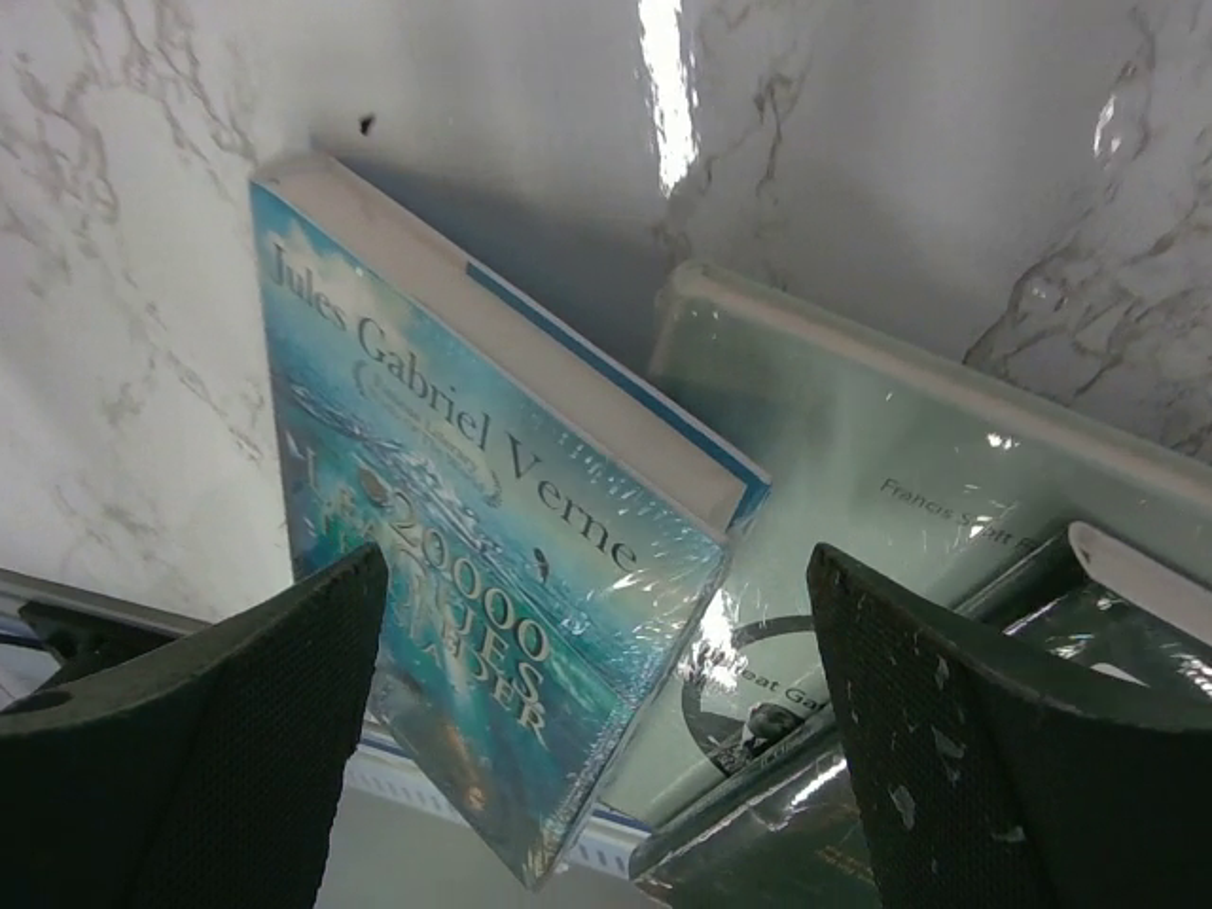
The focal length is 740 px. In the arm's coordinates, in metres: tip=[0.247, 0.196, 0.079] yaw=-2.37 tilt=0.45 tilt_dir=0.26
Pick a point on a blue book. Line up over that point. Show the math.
Blue book: at (550, 506)
Spot straight below the gripper: (600, 546)
Error right in the image ≈ -0.014 m
Error up in the image ≈ 0.003 m
Image right, in the arm's axes = (cos(yaw), sin(yaw)) = (cos(-2.37), sin(-2.37)) = (-0.717, -0.697)
Image up, in the arm's axes = (-sin(yaw), cos(yaw)) = (0.697, -0.717)
Move = error right * image right + error up * image up = -0.014 * (-0.717, -0.697) + 0.003 * (0.697, -0.717) = (0.012, 0.008) m
New position = tip + move = (0.247, 0.196) + (0.012, 0.008) = (0.259, 0.204) m
Length of the move = sqrt(0.012^2 + 0.008^2) = 0.014 m
Lined up already (within 0.02 m)? 0.014 < 0.02, so yes
